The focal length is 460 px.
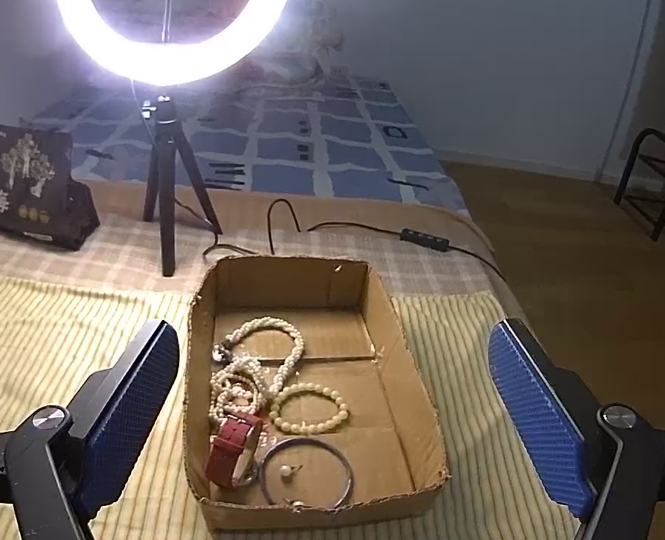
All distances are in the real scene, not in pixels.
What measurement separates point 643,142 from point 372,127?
144.8cm

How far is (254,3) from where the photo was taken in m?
0.40

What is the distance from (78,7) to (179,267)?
326 millimetres

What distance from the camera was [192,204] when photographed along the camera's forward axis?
2.139 feet

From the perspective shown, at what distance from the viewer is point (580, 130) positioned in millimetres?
1795

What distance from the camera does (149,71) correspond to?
43.2cm

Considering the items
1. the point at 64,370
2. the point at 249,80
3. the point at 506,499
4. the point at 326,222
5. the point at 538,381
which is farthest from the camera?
the point at 249,80

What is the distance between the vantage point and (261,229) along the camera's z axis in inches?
24.49

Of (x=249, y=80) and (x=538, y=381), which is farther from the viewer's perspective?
(x=249, y=80)

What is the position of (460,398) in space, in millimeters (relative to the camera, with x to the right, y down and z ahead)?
(121, 126, 413)

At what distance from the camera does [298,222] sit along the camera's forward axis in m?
0.65

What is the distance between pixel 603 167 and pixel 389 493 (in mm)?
2127

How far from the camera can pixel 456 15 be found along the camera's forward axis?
150.5 centimetres

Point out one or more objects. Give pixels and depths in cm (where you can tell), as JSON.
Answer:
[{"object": "yellow striped cloth", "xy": [10, 353], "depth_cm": 36.5}, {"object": "cream bead bracelet", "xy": [310, 409]}, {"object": "dark snack bag", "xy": [18, 183], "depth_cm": 47.8}, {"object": "shallow cardboard box", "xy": [381, 294], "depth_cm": 44.3}, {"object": "thin metal bangle", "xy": [306, 472]}, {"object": "red-strap watch", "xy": [232, 450], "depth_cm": 28.2}]

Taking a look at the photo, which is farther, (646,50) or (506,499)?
(646,50)

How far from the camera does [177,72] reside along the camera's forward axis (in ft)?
1.44

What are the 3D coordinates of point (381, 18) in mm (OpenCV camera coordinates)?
(187, -932, 1514)

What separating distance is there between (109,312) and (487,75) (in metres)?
1.71
